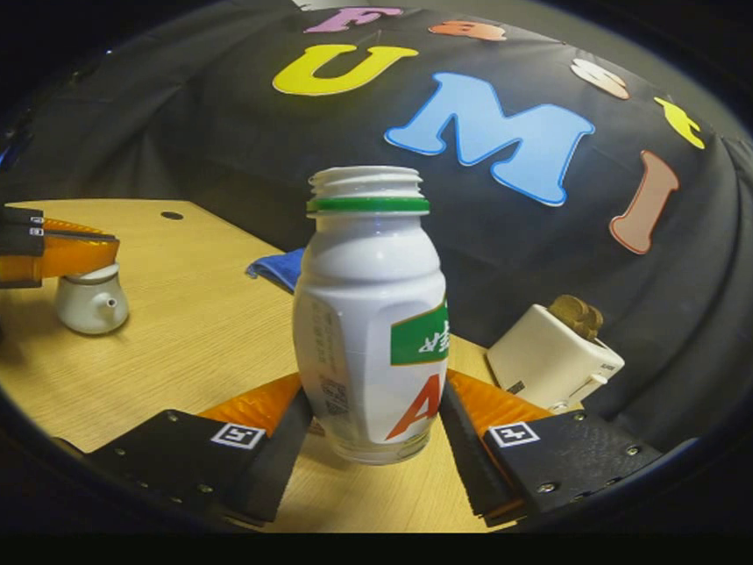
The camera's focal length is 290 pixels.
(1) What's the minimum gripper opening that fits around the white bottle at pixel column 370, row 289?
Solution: 2.0 in
